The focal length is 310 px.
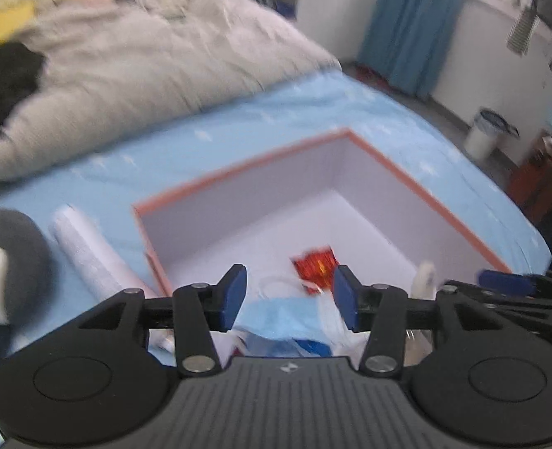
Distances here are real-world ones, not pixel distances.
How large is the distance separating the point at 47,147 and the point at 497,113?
7.496 ft

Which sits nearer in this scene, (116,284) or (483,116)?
(116,284)

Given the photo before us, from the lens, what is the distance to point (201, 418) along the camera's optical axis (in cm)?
4.6

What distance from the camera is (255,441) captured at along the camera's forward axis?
42mm

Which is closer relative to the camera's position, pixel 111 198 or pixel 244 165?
pixel 244 165

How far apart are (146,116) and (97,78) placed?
128 mm

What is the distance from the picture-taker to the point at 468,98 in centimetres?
174.8

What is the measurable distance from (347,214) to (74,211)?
39.6cm

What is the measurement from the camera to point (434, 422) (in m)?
0.042

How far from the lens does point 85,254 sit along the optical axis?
1.029 feet

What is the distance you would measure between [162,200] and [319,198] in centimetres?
26.0

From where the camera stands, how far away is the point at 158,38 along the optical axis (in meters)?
0.649

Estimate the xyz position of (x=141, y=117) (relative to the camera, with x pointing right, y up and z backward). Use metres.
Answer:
(-0.238, 0.182, -0.484)

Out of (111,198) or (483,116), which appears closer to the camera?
(111,198)

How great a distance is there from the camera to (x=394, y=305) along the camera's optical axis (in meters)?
0.089

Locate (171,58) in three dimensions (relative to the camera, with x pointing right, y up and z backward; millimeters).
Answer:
(-218, 333, -542)

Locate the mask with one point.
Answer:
(287, 319)

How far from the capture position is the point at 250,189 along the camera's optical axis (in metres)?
0.377
